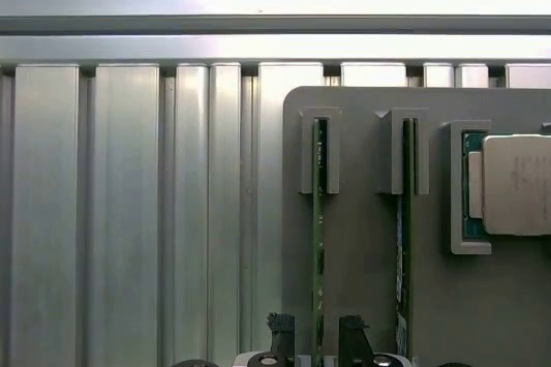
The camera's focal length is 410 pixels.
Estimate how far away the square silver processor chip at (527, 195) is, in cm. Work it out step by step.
Actual size ~ 4.3 cm
Edges: (526, 134), (528, 234)
Apparent size = sqrt((528 - 526)**2 + (234 - 134)**2) = 100 px
Depth = focal length * actual size / apparent size = 410 * 4.3 / 100 = 17.6 cm
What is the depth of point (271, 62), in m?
0.198
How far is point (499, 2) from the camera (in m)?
0.197
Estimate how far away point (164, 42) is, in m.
0.197
